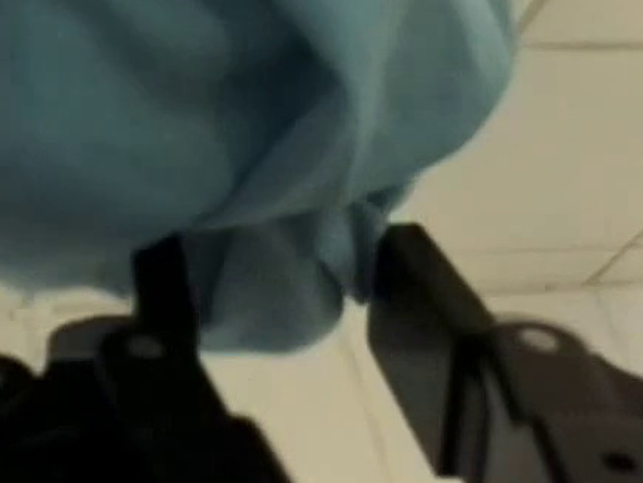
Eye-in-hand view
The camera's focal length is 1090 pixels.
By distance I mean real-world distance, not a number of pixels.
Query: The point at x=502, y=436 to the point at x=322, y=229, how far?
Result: 4.6 centimeters.
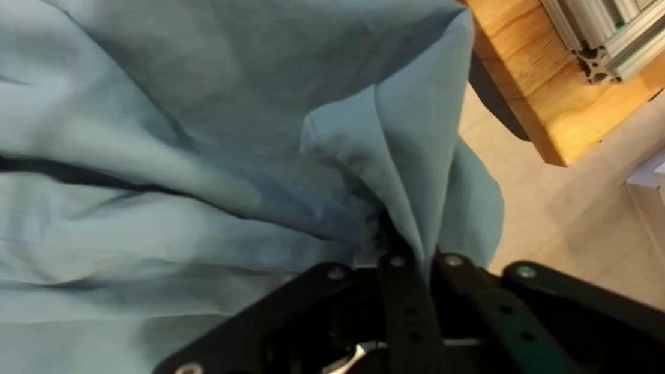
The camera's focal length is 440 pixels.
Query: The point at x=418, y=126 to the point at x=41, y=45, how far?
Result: 15.3 centimeters.
